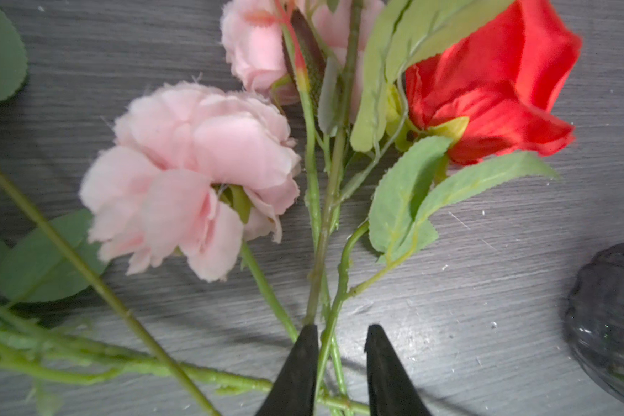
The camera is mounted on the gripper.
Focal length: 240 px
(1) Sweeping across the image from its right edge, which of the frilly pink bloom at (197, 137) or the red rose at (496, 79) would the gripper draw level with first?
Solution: The red rose.
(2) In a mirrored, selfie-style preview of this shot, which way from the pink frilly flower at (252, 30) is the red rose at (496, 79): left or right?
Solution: Left.
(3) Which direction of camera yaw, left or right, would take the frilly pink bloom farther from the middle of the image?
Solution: Right.
